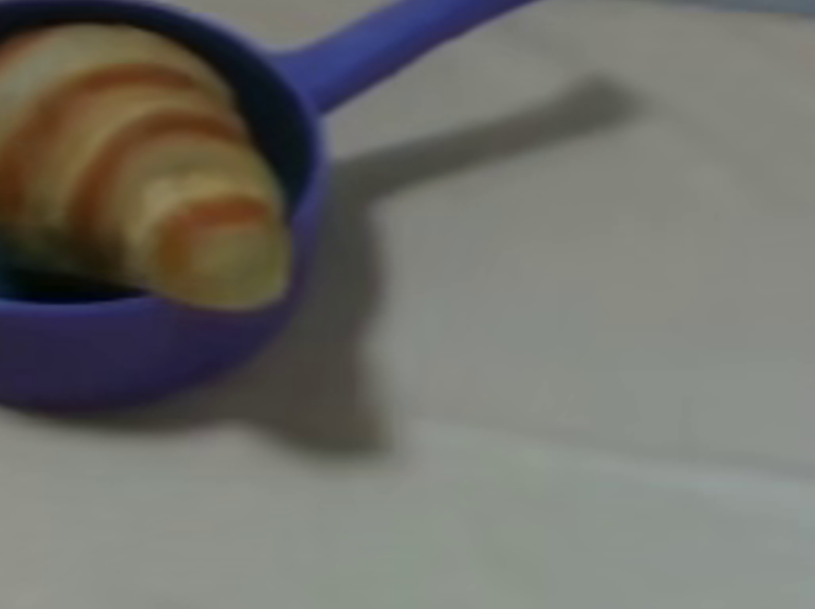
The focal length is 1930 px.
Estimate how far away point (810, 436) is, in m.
0.54
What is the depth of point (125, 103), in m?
0.50
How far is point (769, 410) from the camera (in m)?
0.54
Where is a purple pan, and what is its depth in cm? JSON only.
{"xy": [7, 334], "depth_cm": 50.3}
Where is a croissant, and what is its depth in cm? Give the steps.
Position in the image: (93, 144)
Opposite edges: (96, 273), (156, 36)
Size in the image = √((156 − 96)² + (273 − 36)²) = 244 px
Real size ≈ 6.7 cm
Depth = focal length × real size ÷ size in the image = 1930 × 6.7 ÷ 244 = 53.0 cm
